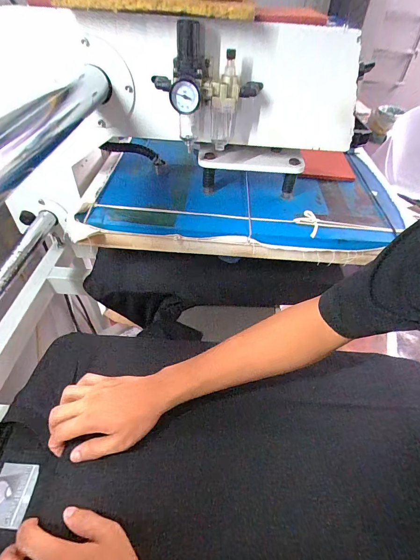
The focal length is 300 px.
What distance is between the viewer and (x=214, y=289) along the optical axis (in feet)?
2.060

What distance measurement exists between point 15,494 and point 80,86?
54.3 centimetres

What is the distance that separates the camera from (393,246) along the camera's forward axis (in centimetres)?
30.3

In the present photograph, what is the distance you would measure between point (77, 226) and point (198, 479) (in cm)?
40.9

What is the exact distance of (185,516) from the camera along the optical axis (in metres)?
0.350

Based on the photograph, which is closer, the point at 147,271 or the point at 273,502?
the point at 273,502

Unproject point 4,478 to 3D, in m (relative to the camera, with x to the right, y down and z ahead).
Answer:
(-0.244, 0.236, 0.358)

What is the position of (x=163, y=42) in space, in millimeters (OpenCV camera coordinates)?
(-65, -332, 421)

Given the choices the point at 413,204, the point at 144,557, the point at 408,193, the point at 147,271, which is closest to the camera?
the point at 144,557

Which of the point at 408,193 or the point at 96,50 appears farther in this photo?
the point at 408,193

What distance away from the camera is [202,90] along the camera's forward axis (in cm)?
41.0

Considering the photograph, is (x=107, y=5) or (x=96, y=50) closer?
(x=107, y=5)

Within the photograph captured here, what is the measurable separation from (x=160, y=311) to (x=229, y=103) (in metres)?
0.395

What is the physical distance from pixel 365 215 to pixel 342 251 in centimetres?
10.3

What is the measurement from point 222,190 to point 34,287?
48.1cm

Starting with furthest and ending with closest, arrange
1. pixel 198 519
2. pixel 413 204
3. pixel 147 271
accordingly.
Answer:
pixel 413 204 > pixel 147 271 > pixel 198 519

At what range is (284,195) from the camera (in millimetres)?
571

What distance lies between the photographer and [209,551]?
1.079 ft

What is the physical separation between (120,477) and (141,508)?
0.041 meters

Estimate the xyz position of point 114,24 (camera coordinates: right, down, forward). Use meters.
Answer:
(-0.125, -0.335, 0.395)

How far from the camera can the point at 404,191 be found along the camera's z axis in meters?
1.632

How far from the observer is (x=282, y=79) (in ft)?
1.618

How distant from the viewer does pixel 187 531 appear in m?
0.341
